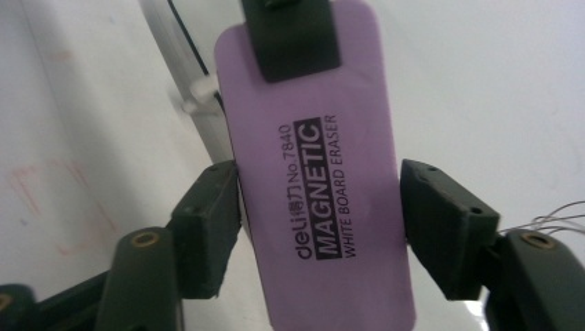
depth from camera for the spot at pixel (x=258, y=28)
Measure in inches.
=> It's 3 inches away.
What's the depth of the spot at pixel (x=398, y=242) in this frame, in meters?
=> Roughly 0.09 meters from the viewpoint.
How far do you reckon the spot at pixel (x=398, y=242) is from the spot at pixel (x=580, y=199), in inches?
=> That's roughly 7 inches.
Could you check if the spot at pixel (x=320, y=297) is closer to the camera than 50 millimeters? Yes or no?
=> no
